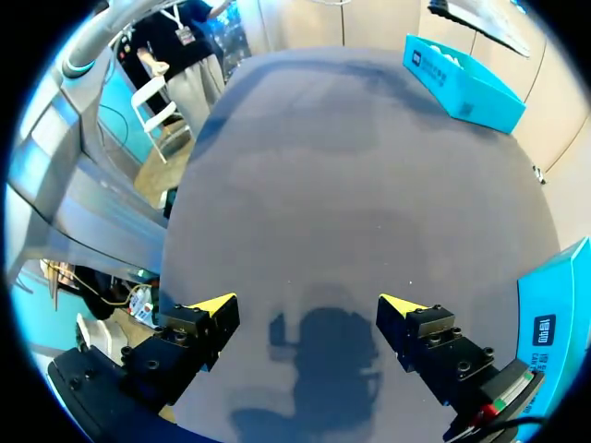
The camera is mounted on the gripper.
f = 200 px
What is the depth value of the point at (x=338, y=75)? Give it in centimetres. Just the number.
43.4
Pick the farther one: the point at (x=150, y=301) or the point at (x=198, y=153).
point at (x=150, y=301)
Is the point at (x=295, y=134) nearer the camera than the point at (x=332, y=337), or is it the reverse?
point at (x=332, y=337)
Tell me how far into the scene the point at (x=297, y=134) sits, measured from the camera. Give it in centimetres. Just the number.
34.2
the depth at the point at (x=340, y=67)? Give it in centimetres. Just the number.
45.8
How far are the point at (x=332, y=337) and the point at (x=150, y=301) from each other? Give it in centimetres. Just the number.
94.8
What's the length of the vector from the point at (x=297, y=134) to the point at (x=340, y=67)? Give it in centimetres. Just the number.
36.8
